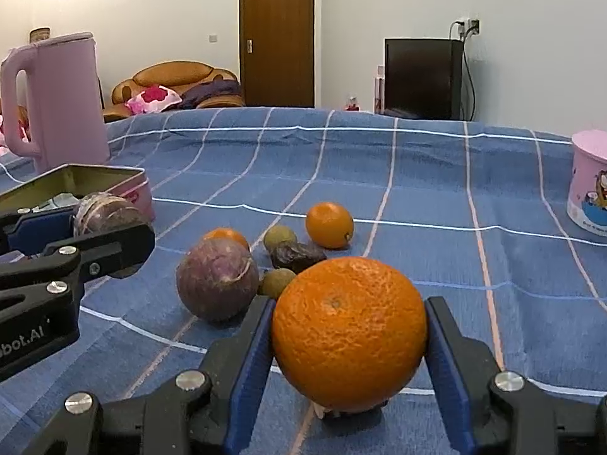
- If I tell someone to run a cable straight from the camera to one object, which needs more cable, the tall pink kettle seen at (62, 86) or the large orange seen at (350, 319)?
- The tall pink kettle.
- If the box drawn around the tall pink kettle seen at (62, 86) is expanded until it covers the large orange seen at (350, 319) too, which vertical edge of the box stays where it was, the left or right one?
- Left.
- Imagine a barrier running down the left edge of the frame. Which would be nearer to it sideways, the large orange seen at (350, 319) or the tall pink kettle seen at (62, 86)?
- The tall pink kettle.
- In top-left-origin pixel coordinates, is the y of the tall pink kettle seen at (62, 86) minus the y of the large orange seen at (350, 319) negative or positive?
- Negative.
